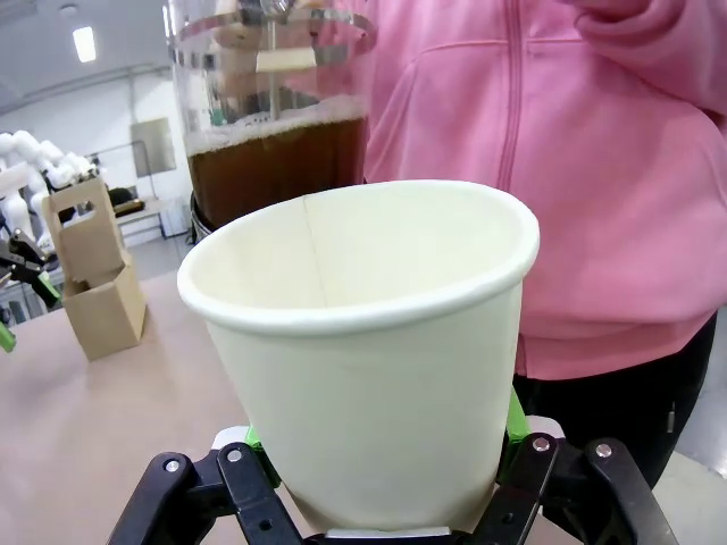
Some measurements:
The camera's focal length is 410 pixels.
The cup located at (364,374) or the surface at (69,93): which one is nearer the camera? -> the cup located at (364,374)
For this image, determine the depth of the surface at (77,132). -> about 465.7 cm
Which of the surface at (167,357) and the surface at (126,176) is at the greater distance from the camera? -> the surface at (126,176)
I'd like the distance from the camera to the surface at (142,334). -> about 51.7 cm
